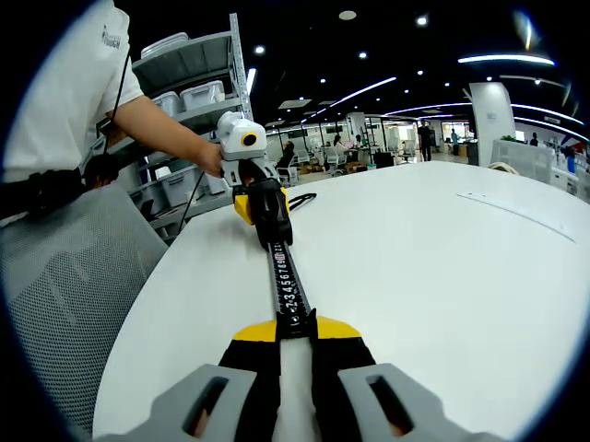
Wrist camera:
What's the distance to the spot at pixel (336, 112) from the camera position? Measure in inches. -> 206.4 in.
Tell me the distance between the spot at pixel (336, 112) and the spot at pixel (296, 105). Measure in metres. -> 1.336 m.
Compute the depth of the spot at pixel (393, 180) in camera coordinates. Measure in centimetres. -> 50.0 cm.
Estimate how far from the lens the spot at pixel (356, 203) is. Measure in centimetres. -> 36.2 cm.
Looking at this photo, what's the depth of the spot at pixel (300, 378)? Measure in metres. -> 0.087 m.
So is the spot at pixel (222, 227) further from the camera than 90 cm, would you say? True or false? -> False.
